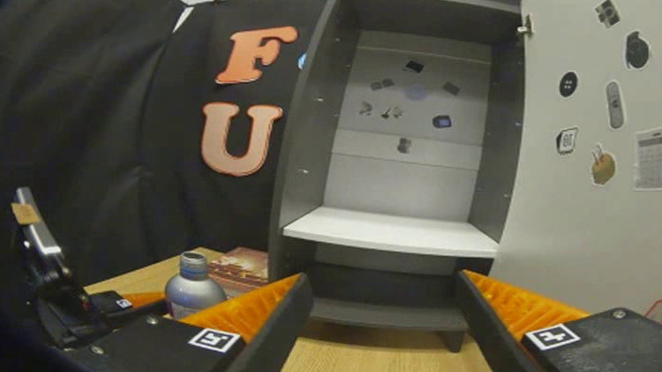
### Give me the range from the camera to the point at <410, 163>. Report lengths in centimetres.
I'd say 72.6 cm.

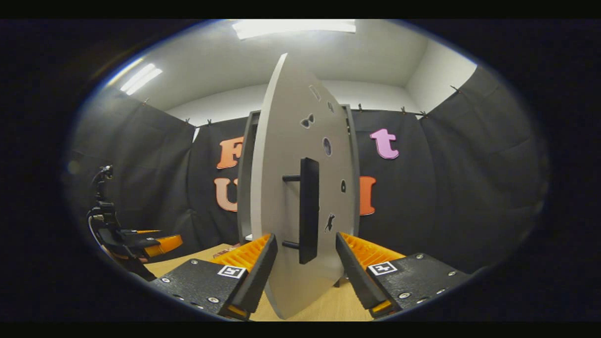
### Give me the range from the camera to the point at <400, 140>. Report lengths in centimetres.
I'd say 91.8 cm.

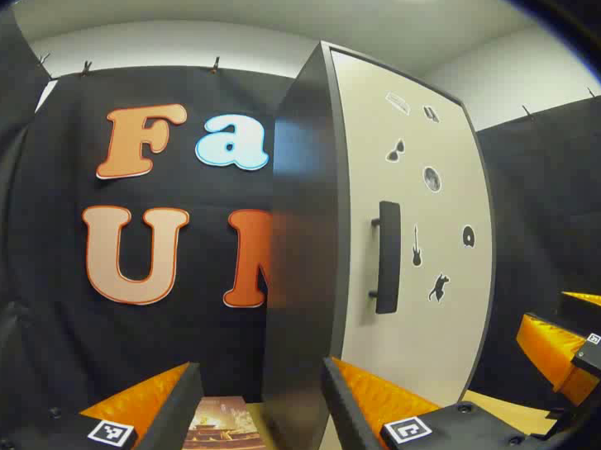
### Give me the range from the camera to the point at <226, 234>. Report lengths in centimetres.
I'd say 73.4 cm.

